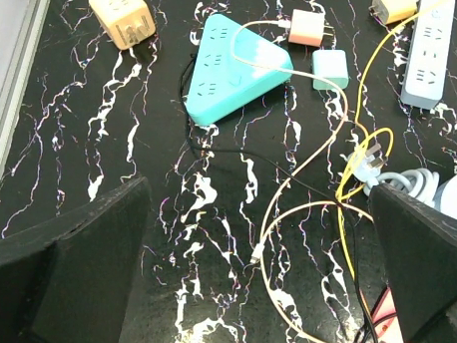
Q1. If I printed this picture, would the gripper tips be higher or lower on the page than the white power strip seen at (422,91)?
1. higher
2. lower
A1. 2

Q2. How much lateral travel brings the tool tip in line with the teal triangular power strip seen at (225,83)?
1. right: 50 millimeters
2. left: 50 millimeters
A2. 2

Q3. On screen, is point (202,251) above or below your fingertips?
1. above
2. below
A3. 2

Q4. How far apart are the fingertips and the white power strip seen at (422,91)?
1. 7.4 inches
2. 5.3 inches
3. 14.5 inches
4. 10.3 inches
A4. 3

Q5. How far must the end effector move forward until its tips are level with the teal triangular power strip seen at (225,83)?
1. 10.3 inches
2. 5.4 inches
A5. 1

